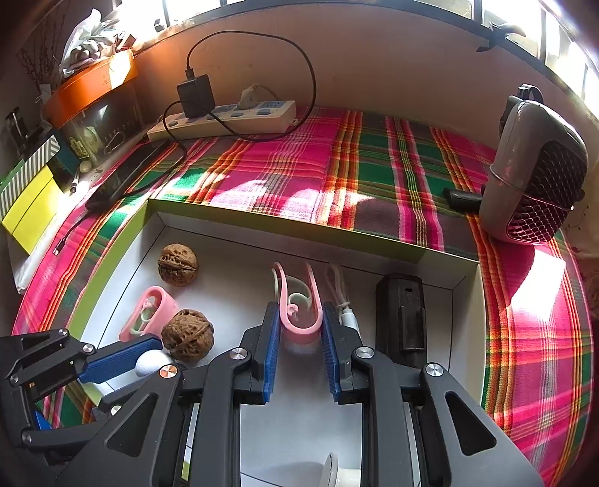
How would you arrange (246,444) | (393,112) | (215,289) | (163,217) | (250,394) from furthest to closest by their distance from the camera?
(393,112) > (163,217) > (215,289) > (246,444) > (250,394)

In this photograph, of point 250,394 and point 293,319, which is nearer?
point 250,394

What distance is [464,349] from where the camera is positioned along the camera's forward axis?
0.09 metres

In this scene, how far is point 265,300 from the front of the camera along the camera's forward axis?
5.45 inches

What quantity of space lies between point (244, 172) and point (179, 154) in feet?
0.45

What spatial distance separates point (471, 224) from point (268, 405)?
0.710 feet

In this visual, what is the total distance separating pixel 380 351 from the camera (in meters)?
0.10

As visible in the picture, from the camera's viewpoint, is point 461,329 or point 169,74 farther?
point 169,74

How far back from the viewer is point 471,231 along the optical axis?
0.16 m

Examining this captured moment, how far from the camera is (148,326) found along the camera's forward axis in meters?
0.11

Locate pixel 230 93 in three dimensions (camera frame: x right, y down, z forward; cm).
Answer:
(-12.8, -29.8, 34.7)

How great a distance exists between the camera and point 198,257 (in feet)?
0.53

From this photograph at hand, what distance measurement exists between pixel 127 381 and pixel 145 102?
56.5 cm

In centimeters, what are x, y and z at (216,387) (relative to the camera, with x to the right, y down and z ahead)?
(-2.6, 4.3, 6.0)

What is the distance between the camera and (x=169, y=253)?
0.441ft

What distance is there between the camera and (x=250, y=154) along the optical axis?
0.24 m

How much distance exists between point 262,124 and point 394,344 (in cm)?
28.4

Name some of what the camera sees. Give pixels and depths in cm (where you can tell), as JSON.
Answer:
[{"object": "power strip", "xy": [225, 120], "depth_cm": 27.0}, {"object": "black block", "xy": [403, 318], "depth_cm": 10.3}, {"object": "grey fan heater", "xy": [535, 172]}, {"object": "white cable", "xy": [343, 304]}]
